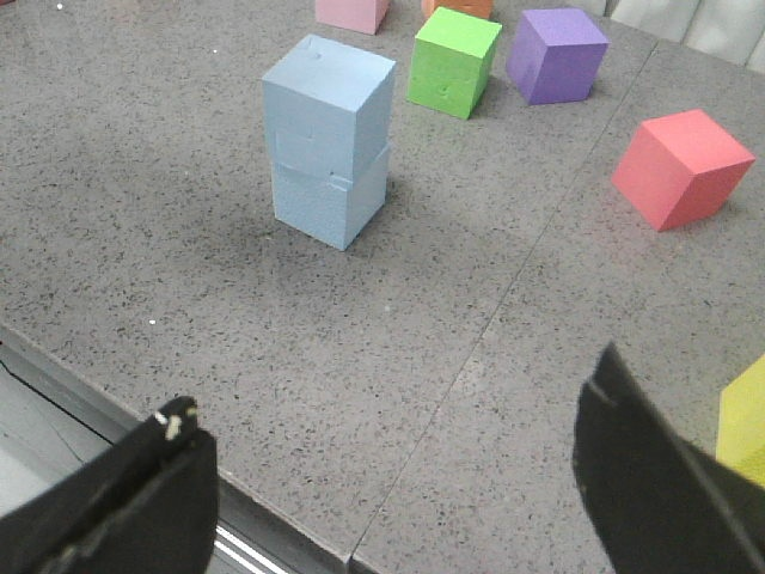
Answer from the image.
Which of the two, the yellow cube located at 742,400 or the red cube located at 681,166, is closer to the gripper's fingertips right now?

yellow cube

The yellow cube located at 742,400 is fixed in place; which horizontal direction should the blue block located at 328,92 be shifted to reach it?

right

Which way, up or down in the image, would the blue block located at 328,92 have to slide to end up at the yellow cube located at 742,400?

down

